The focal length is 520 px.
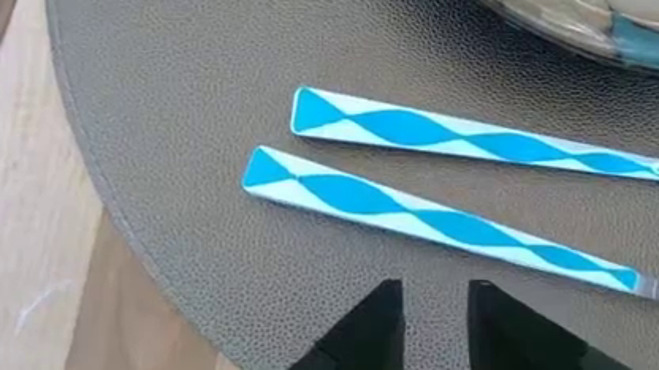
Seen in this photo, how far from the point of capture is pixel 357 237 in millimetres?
160

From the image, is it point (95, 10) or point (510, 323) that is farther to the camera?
point (95, 10)

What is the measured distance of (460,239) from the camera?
15.4cm

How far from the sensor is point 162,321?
0.159 metres

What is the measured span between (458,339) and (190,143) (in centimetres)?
10.4

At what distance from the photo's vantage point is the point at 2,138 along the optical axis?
0.176 metres

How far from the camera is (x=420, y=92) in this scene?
6.64 inches

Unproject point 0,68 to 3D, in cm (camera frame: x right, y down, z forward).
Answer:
(-10.5, -3.7, 18.1)

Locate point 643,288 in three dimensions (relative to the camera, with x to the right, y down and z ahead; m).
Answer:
(0.098, 0.032, 0.148)

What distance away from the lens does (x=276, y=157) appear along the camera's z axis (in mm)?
164

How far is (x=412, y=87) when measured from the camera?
16.9cm

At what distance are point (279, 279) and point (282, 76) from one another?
2.58 inches

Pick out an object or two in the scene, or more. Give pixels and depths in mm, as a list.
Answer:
- knife (472, 139): 159 mm
- spoon (439, 226): 156 mm

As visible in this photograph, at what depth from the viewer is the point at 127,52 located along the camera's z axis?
0.587 feet

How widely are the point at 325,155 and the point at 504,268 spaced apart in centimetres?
6.7

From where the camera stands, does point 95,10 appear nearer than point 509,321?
No

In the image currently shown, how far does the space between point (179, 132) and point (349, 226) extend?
62 millimetres

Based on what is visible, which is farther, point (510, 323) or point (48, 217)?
point (48, 217)
